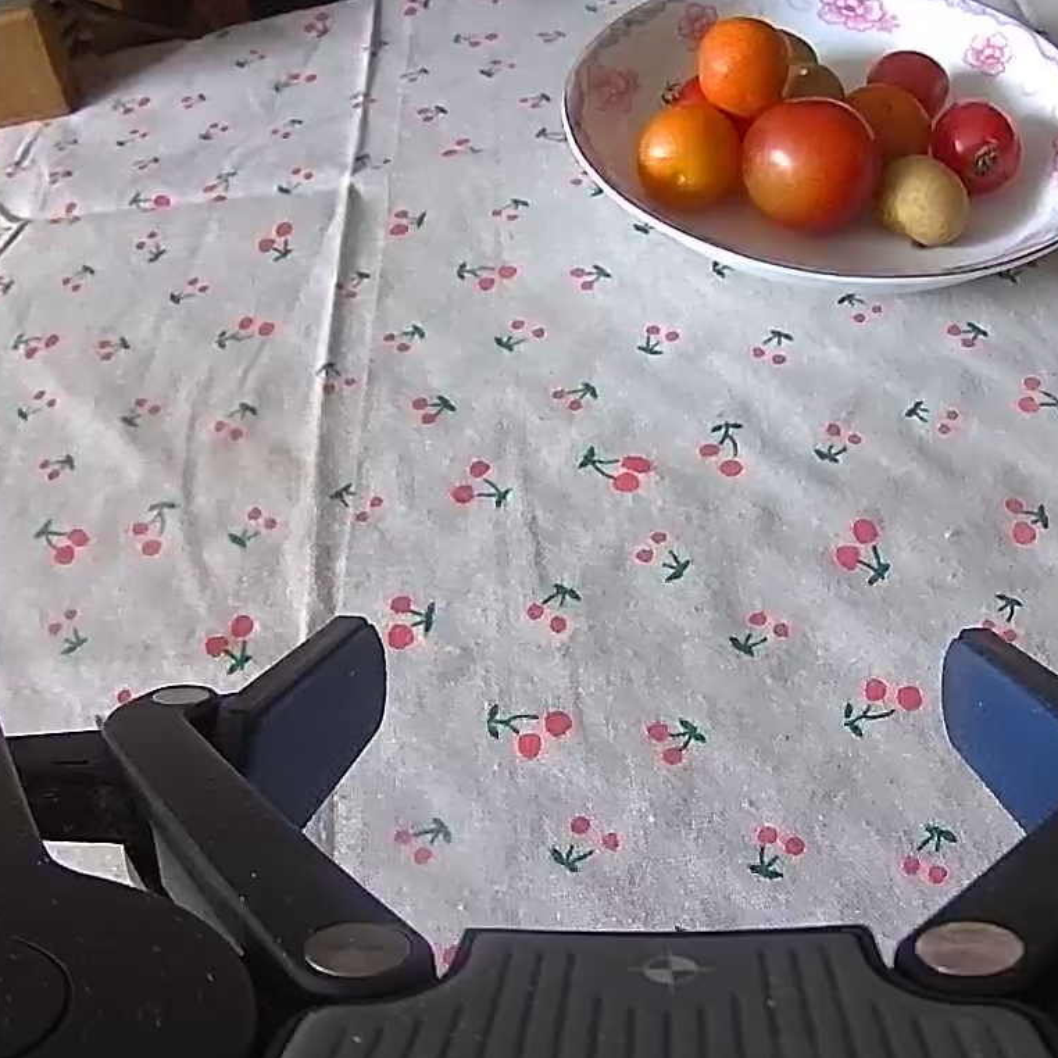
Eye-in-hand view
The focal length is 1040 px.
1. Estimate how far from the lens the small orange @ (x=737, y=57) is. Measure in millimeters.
The depth is 308 mm.
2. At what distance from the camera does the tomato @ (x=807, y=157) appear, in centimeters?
It's roughly 29.8 cm from the lens.
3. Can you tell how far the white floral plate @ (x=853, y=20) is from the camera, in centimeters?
About 39.0 cm from the camera.
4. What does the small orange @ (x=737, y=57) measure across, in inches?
1.2 in, roughly.
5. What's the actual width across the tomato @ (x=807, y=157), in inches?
Looks like 1.6 in.
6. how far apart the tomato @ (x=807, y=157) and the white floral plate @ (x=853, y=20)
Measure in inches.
Looks like 4.9 in.
